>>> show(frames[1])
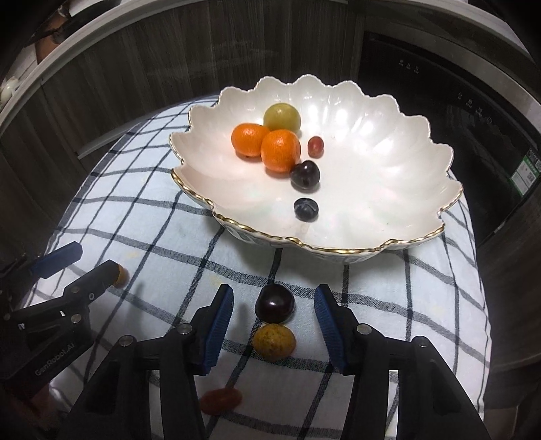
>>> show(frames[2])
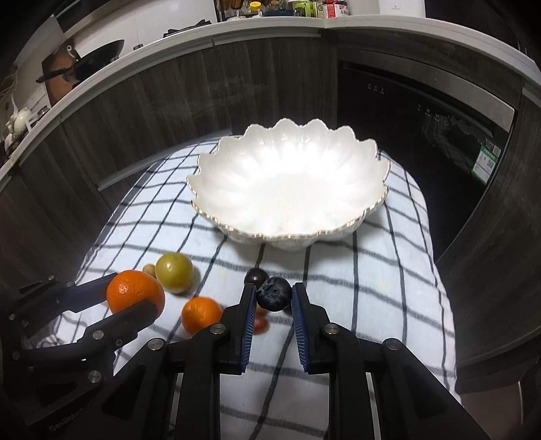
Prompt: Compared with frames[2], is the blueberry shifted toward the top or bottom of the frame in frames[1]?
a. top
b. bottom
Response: a. top

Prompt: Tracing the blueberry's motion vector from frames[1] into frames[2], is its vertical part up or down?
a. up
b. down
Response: b. down

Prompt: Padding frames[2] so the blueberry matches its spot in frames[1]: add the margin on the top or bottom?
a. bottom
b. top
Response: a. bottom

